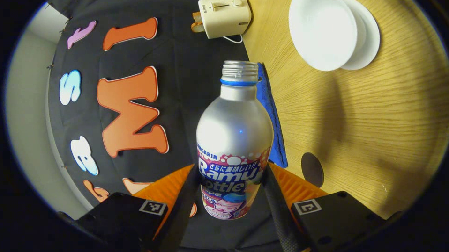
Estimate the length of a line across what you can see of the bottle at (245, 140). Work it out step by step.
True size ≈ 5.2 cm
Endpoints: (196, 140), (272, 140)
Size in the image = 272 - 196 = 76 px
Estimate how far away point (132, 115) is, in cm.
49.2
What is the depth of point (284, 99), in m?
0.345
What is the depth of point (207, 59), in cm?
57.9
